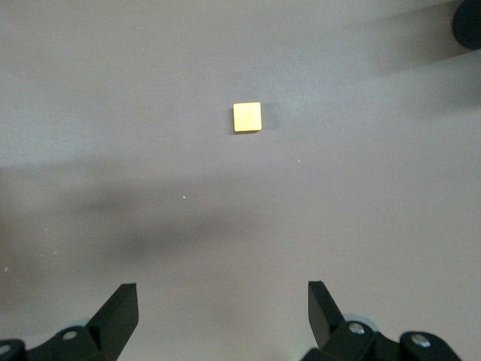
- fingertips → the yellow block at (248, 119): 41 cm.
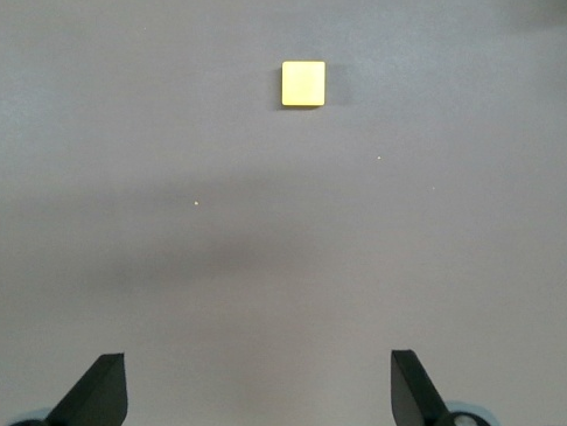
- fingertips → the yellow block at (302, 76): 41 cm.
